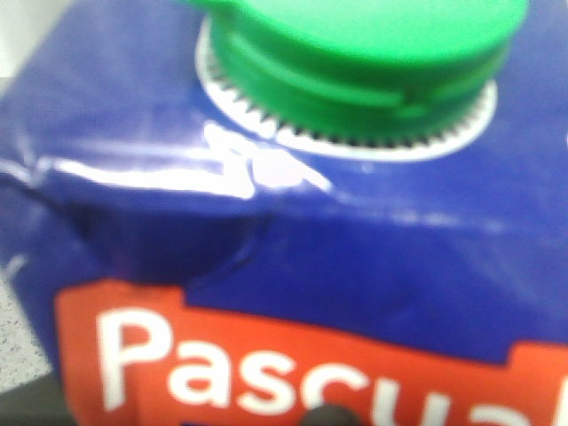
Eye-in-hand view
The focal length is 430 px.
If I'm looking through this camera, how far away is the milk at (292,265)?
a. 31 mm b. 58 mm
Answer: b. 58 mm
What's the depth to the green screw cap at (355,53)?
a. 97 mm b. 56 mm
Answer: b. 56 mm
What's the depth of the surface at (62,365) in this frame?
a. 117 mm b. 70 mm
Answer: b. 70 mm
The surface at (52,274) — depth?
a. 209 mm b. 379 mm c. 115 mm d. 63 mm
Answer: d. 63 mm
